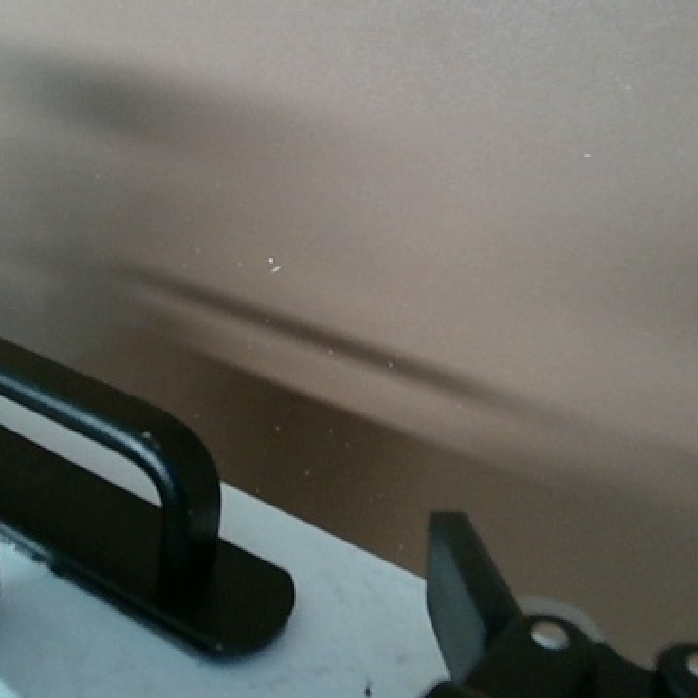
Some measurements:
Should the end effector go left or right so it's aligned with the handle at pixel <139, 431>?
left
